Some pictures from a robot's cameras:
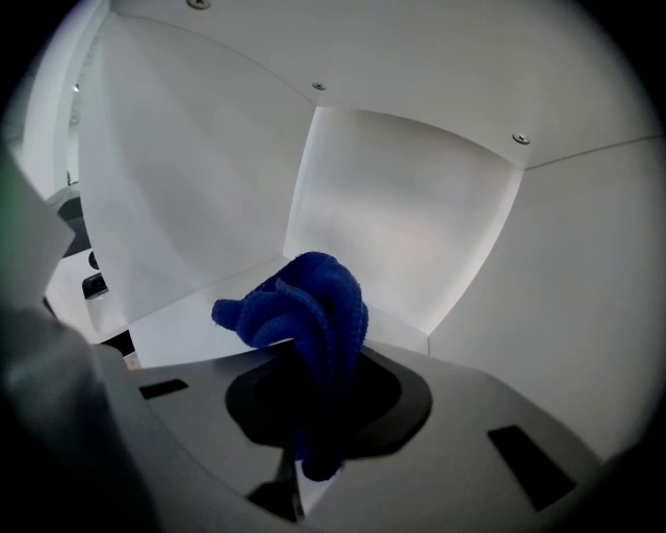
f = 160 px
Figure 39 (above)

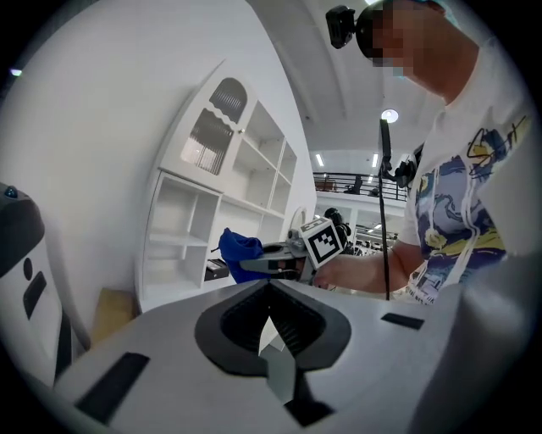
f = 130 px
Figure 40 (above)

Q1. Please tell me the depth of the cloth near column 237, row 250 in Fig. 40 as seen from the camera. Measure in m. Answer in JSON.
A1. {"answer_m": 0.200}

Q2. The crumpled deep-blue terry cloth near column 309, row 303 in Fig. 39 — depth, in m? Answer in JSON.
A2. {"answer_m": 0.081}

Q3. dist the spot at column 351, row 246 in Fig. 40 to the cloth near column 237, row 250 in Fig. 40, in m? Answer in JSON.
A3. {"answer_m": 1.648}

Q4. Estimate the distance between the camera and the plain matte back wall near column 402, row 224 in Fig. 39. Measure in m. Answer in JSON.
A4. {"answer_m": 0.179}

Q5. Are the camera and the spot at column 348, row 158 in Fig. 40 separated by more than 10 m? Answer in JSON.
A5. {"answer": false}

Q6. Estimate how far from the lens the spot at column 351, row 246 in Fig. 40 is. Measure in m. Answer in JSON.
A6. {"answer_m": 1.411}

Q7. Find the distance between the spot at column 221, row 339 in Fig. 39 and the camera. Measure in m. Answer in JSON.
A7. {"answer_m": 0.112}

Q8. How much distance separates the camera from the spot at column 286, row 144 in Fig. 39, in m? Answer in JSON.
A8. {"answer_m": 0.155}

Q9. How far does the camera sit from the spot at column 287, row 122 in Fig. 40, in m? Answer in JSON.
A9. {"answer_m": 1.331}

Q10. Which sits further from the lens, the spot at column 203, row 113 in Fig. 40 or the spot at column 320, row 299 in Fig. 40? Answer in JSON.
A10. {"answer": "spot at column 203, row 113 in Fig. 40"}

